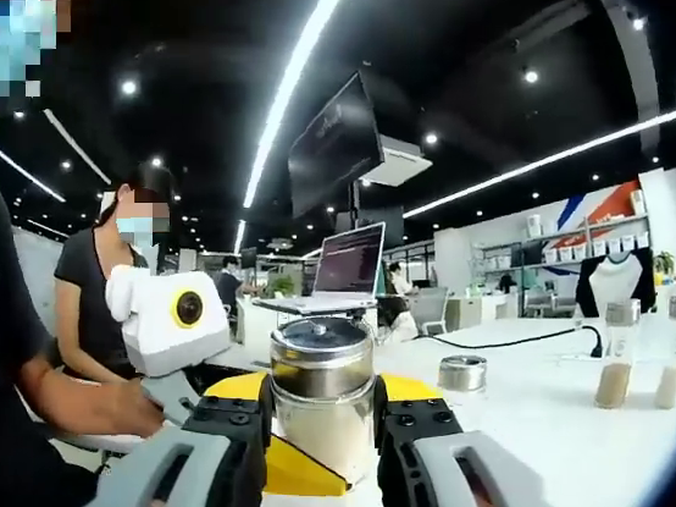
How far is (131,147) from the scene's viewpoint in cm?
291.7

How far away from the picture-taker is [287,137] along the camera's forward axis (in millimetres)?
3347

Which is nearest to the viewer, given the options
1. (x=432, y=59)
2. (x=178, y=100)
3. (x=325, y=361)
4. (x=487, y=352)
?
(x=325, y=361)

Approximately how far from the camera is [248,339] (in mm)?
1867

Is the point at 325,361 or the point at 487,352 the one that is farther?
the point at 487,352

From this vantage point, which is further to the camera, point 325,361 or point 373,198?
point 373,198

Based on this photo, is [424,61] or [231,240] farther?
[231,240]

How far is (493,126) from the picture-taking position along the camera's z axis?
272.9 cm

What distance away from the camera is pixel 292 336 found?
0.334 feet

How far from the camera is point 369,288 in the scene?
74.3 cm

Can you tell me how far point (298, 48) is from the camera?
1400mm

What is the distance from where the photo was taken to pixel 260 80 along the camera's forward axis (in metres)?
2.250

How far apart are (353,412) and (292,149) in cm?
119.5

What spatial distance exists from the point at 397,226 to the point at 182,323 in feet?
6.428

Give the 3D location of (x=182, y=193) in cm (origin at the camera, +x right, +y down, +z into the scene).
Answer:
(-329.9, -130.6, 470.0)

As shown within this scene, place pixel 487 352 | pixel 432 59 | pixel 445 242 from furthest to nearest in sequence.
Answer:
pixel 445 242 → pixel 432 59 → pixel 487 352

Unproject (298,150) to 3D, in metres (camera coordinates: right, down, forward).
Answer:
(-0.171, -0.455, 1.072)

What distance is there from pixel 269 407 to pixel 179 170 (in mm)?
4944

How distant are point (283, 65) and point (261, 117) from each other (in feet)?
3.051

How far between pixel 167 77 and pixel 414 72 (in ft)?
8.819

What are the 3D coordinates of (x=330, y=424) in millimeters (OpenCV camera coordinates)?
(-2, 67, 86)

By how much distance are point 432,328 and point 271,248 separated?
15.527 ft

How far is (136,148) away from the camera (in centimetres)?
298.5
